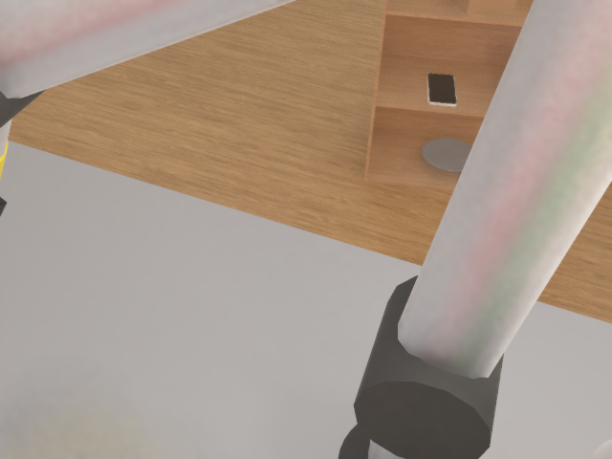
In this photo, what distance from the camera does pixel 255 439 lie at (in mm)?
588

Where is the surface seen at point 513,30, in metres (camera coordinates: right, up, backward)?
(0.583, 0.559, -1.942)

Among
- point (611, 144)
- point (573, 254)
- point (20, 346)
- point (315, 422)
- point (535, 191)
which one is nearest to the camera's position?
point (611, 144)

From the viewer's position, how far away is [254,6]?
298mm

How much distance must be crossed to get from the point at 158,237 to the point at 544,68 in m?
0.563

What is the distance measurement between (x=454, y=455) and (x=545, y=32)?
0.266m

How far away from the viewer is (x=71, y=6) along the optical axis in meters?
0.315

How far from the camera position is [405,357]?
0.409 metres

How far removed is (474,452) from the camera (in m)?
0.417

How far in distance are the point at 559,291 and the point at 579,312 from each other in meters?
0.073

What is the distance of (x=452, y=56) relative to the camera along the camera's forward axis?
6.630 feet

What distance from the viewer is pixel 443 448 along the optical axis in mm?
424

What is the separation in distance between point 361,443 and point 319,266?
0.770ft

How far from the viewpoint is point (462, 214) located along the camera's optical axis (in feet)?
1.113

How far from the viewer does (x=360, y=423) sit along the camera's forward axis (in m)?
0.436

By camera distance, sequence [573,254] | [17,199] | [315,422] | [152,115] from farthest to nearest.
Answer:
[152,115]
[573,254]
[17,199]
[315,422]

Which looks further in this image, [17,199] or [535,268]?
[17,199]

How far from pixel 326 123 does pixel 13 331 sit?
167.1 centimetres

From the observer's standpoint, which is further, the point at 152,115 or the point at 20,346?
the point at 152,115

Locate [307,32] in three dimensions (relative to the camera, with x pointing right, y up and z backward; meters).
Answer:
(0.006, 0.772, -2.707)

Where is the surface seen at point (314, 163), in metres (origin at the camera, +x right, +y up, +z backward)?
(0.024, 0.197, -2.078)

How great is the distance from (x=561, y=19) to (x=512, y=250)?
11.1 centimetres

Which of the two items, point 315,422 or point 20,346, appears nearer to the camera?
point 315,422
